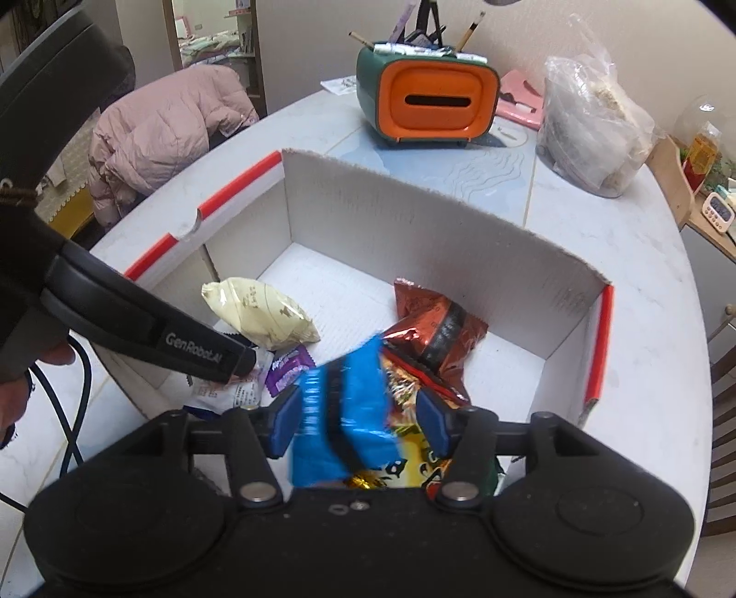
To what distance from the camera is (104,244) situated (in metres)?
0.35

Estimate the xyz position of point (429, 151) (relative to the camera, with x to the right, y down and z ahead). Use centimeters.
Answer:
(10.2, -24.3, 46.6)

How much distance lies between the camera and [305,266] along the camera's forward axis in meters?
0.32

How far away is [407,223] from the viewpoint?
0.25 m

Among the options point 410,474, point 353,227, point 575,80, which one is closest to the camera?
point 410,474

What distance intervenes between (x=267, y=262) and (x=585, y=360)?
277mm

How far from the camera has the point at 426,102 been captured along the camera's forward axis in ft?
1.34

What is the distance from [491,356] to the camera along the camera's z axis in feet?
0.89

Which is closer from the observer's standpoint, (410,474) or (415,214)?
(410,474)

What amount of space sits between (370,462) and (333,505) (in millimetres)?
89

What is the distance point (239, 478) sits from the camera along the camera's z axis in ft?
0.20

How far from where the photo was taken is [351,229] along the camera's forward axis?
0.29m

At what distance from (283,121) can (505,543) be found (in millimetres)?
634

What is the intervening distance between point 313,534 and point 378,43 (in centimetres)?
57.6

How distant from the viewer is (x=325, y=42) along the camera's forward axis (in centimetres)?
79.5

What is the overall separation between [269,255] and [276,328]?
0.364 ft

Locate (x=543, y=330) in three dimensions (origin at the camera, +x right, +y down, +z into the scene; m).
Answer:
(0.145, 0.014, 0.247)

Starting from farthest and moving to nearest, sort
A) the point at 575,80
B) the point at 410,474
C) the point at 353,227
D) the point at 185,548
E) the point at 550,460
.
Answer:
the point at 575,80
the point at 353,227
the point at 410,474
the point at 550,460
the point at 185,548

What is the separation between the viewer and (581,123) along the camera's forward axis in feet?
1.23

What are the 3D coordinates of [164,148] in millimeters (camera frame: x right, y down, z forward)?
(-507, -424, 704)

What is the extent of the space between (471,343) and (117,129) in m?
1.08

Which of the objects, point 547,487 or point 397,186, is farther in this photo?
point 397,186

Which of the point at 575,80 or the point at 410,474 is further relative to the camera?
the point at 575,80
